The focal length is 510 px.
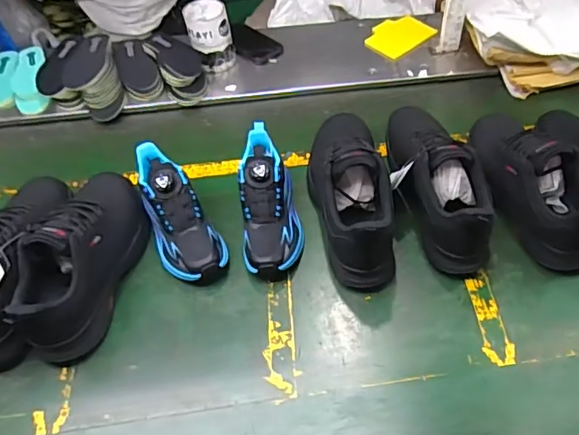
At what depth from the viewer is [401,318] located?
28.65 inches

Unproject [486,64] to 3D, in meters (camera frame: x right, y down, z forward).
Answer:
(0.420, -0.327, 1.039)

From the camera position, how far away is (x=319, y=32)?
1.196 m

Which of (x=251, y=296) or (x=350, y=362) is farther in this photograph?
(x=251, y=296)

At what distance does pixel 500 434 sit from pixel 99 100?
0.933 m

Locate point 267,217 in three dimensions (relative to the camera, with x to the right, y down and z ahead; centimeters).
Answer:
(-3.0, 0.0, 77.6)

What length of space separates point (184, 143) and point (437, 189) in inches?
21.49

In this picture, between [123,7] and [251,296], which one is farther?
[123,7]

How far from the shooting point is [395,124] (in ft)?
2.932

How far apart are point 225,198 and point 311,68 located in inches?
15.19

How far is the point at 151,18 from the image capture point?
1.928 meters

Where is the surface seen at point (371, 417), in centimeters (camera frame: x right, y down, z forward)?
(10.7, 26.1, 65.0)

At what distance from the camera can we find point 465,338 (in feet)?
2.275

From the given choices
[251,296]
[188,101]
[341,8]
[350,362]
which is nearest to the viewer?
[350,362]

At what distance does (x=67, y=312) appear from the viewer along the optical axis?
2.343ft

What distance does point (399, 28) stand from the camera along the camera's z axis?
1.138m

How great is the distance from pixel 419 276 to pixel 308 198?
0.781 ft

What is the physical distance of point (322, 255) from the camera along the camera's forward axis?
2.634ft

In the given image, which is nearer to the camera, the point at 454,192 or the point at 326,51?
the point at 454,192

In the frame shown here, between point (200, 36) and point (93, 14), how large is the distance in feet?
3.198

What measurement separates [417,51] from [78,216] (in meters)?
0.760

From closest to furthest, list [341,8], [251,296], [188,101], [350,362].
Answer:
[350,362], [251,296], [188,101], [341,8]

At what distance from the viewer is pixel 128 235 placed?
830 mm
